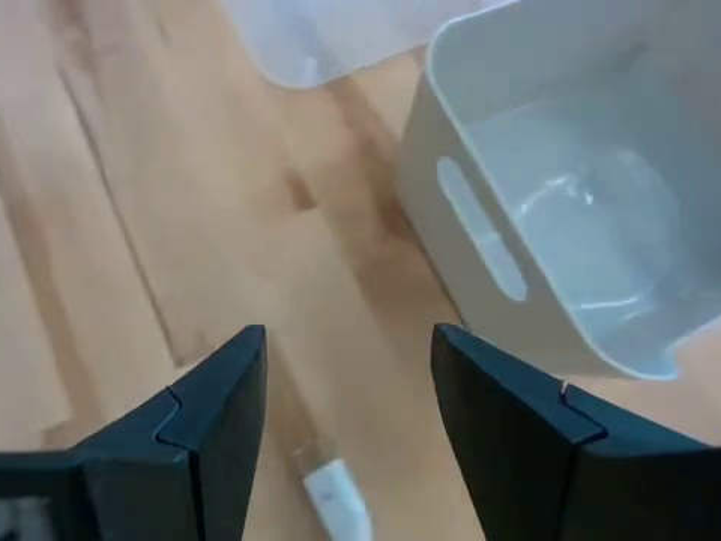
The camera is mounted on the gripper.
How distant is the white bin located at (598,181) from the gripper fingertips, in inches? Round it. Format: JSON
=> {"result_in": 8}
